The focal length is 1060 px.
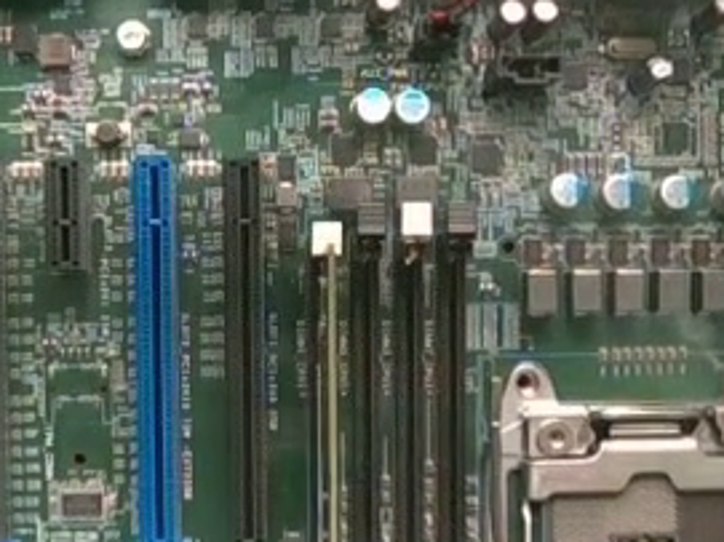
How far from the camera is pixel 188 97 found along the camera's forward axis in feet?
0.82

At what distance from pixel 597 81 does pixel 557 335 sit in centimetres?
6.2

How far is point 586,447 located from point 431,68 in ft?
0.32

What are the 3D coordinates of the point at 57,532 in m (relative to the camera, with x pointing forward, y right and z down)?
(0.245, -0.073, 0.063)

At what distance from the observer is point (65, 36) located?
0.813 ft

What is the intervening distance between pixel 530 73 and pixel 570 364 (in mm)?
70

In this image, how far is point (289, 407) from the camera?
251 millimetres

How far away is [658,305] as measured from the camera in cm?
25.3

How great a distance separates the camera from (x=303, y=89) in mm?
254

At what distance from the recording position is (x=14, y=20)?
0.812 feet

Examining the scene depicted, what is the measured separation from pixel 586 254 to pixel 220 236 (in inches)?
3.46

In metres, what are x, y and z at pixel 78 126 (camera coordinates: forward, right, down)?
(0.248, -0.067, -0.034)

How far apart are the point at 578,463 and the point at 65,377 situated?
12.4cm

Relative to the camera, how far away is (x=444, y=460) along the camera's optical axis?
0.25m

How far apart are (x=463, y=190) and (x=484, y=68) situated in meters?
0.03

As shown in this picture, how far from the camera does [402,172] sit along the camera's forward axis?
255 mm

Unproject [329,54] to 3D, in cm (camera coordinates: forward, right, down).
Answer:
(25.4, -0.8, -5.1)

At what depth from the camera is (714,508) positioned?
0.841 ft
